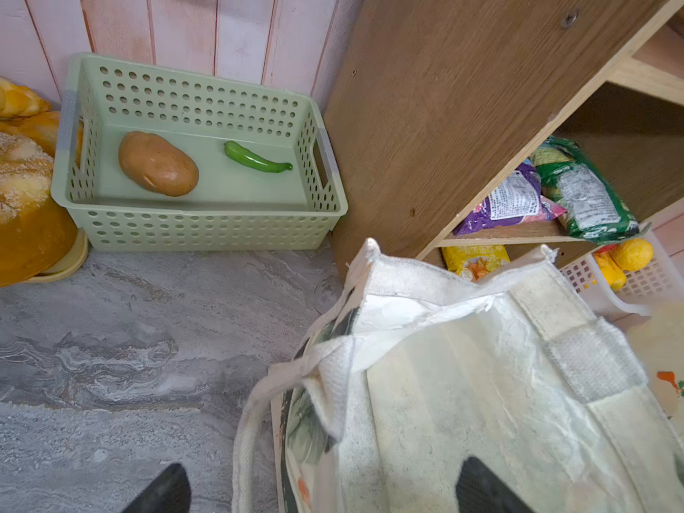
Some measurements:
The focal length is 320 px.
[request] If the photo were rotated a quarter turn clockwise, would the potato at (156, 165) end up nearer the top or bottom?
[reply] top
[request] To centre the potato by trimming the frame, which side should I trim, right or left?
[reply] right
